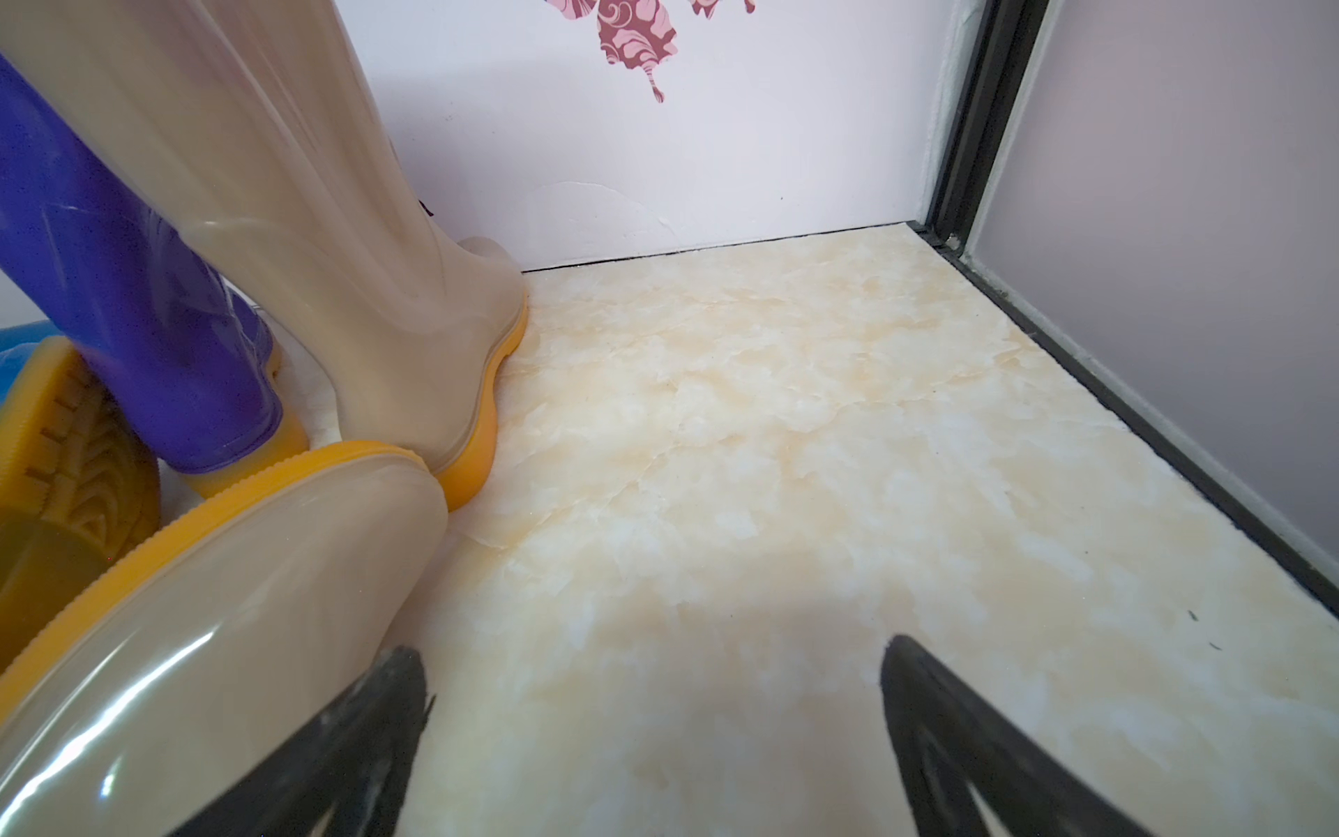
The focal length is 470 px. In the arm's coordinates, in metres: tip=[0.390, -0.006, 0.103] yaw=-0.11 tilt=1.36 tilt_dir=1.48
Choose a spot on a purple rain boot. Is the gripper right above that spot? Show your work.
Purple rain boot: pixel (178, 347)
Spot straight below the gripper: (685, 810)
Gap right in the picture ≈ -0.224 m
Gap up in the picture ≈ 0.141 m
Picture right, in the arm's axes = (cos(yaw), sin(yaw)) = (cos(-0.11), sin(-0.11)) = (0.994, -0.110)
Picture up, in the arm's axes = (-sin(yaw), cos(yaw)) = (0.110, 0.994)
Move = gap right × picture right + gap up × picture up = -0.224 × (0.994, -0.110) + 0.141 × (0.110, 0.994) = (-0.207, 0.165) m
New position = tip + move = (0.390, -0.006) + (-0.207, 0.165) = (0.183, 0.159) m
Distance to move = √((-0.207)² + 0.165²) = 0.265 m
Lined up (within 0.02 m)? 0.265 ≥ 0.02, so no
